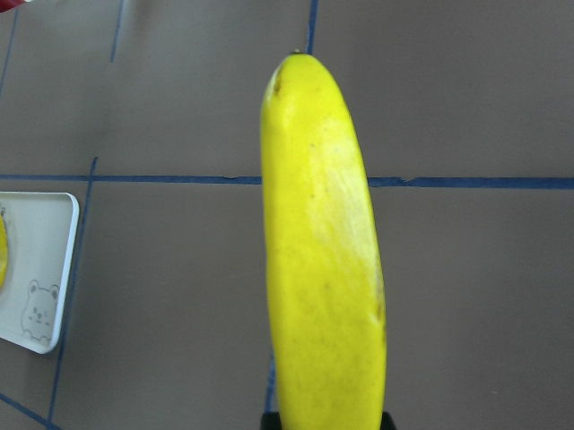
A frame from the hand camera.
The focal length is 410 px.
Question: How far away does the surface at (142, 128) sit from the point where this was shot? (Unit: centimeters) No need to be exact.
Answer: 65 cm

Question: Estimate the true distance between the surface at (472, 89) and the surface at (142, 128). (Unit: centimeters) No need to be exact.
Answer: 48 cm

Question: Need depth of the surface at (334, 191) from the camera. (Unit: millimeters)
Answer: 119 mm

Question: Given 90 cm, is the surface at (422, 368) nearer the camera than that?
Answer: yes

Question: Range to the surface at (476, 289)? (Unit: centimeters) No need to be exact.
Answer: 37 cm

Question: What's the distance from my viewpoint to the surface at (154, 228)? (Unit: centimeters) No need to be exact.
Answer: 60 cm

